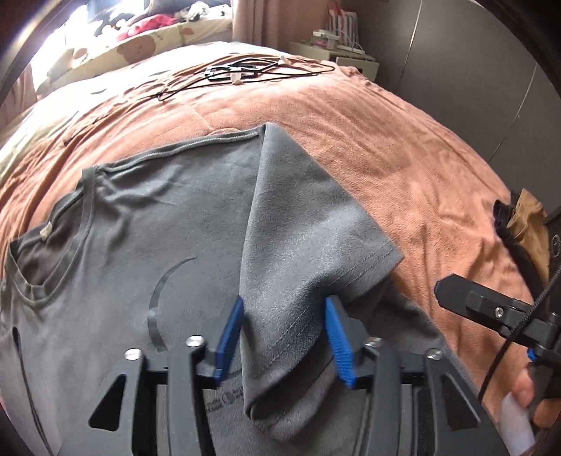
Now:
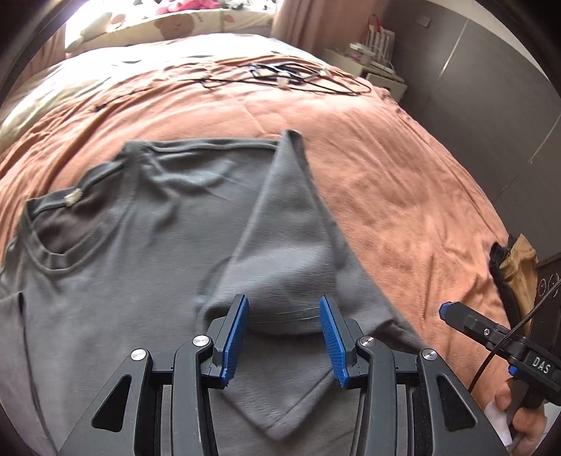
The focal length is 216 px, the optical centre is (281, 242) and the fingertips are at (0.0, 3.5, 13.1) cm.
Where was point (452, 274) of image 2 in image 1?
[453, 243]
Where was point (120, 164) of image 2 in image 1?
[80, 192]
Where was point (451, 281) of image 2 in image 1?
[452, 251]
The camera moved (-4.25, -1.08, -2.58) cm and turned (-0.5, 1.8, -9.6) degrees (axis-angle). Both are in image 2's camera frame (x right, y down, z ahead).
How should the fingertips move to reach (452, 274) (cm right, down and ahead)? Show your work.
In image 1: (453, 243)
Lens distortion: too large to triangulate
Depth ≈ 19.9 cm
Right of the camera ≈ 20.7 cm
Down from the camera ≈ 3.8 cm
Offset = (right, down, depth) - fingertips = (20.7, 3.8, 19.9) - (0.0, 3.5, 13.1) = (20.7, 0.3, 6.8) cm
If I closed now, would that point be between the fingertips? no
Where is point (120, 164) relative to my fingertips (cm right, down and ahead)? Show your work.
In image 1: (80, 192)
Lens distortion: too large to triangulate
Depth ≈ 17.9 cm
Right of the camera ≈ -18.0 cm
Down from the camera ≈ -8.7 cm
Offset = (right, down, depth) - fingertips = (-18.0, -8.7, 17.9) - (0.0, 3.5, 13.1) = (-18.0, -12.2, 4.8) cm
If I closed now, would that point be between the fingertips? no
